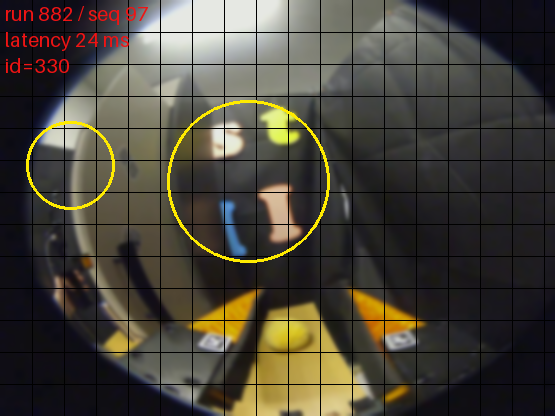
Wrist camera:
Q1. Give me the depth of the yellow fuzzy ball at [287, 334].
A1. The camera is 479 millimetres from the yellow fuzzy ball at [287, 334].

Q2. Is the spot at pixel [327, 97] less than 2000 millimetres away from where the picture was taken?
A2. Yes.

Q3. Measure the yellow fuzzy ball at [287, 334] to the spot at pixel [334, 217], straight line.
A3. Looks like 608 millimetres.

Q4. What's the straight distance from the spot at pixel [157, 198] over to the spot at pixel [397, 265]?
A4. Close to 728 millimetres.

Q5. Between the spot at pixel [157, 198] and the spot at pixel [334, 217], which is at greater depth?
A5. The spot at pixel [334, 217].

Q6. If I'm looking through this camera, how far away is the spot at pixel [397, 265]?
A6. I'd estimate 517 millimetres.

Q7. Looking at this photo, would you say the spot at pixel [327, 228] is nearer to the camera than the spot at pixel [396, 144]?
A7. No.

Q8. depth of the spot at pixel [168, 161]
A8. The camera is 343 millimetres from the spot at pixel [168, 161].

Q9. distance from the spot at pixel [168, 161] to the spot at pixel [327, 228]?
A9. It's about 736 millimetres.

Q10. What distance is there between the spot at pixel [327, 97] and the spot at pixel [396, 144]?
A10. About 575 millimetres.

